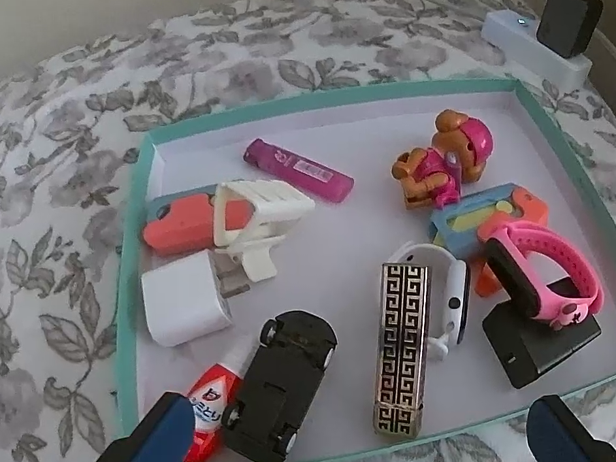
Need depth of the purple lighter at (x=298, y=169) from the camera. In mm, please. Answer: 254 millimetres.
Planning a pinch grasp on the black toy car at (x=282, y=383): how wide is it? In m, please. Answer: 0.035 metres.
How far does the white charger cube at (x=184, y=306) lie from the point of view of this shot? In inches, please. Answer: 7.6 inches.
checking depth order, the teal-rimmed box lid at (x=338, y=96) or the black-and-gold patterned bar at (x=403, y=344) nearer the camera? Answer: The black-and-gold patterned bar.
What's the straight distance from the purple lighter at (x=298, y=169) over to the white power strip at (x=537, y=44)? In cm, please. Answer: 27.0 centimetres.
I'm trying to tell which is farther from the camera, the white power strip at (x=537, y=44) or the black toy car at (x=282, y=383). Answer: The white power strip.
